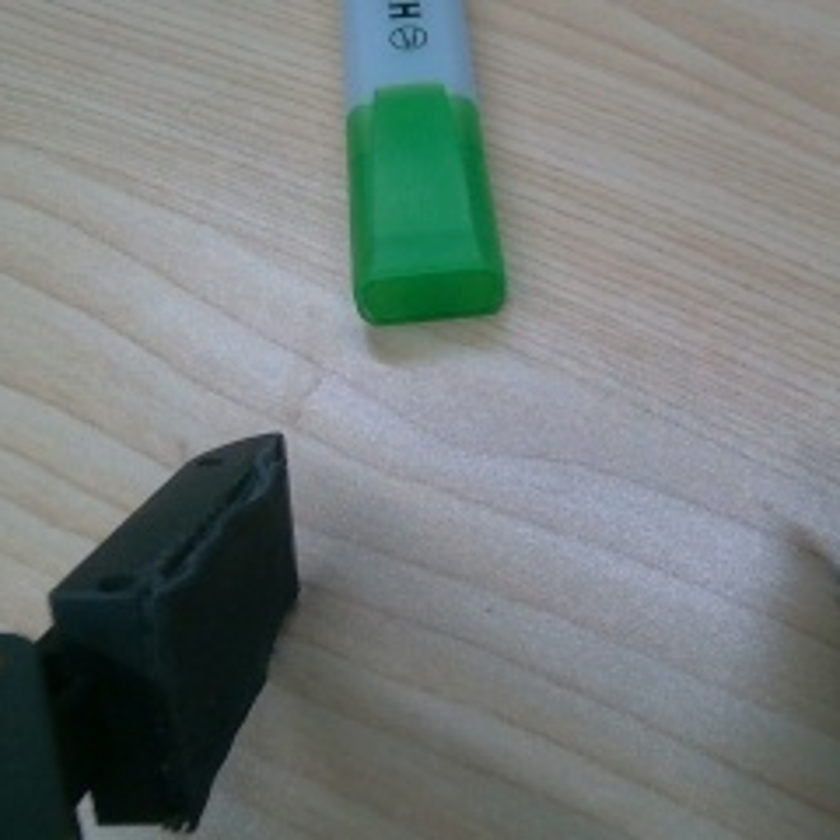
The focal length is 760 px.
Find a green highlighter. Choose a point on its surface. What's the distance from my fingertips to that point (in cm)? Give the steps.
Where the fingertips would meet: at (563, 463), depth: about 11.2 cm
Green highlighter: at (425, 229), depth: about 12.1 cm
Ahead = object depth - fingertip depth = 12.1 - 11.2 = 0.9 cm
Right of the fingertips: about -2.1 cm
Down from the fingertips: about -3.7 cm
Straight-line distance = sqrt(ahead^2 + right^2 + down^2) = sqrt(0.9^2 + (-2.1)^2 + (-3.7)^2) = 4.3 cm
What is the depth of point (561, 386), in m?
0.12
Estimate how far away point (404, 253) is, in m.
0.12
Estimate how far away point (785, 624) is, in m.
0.10
